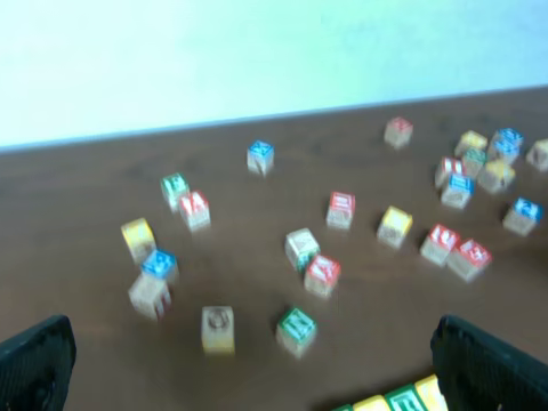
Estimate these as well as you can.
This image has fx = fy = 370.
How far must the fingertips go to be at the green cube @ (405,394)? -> It measures 29 centimetres.
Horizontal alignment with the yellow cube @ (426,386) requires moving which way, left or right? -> Confirmed: right.
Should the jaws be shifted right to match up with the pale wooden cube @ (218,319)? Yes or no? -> no
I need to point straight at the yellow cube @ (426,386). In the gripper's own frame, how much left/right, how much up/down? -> The in-plane displacement from the gripper axis to the yellow cube @ (426,386) amounts to 16 centimetres right and 22 centimetres down.
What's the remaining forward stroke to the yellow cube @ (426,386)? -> The yellow cube @ (426,386) is 15 centimetres ahead.
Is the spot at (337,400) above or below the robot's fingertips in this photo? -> The spot at (337,400) appears below the robot's fingertips in the photo.
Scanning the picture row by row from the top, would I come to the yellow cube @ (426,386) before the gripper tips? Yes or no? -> No.
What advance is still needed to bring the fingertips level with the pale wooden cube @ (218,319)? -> Something like 21 centimetres.
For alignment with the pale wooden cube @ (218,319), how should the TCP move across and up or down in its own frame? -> It's 3 centimetres left and 19 centimetres down in the gripper's frame.
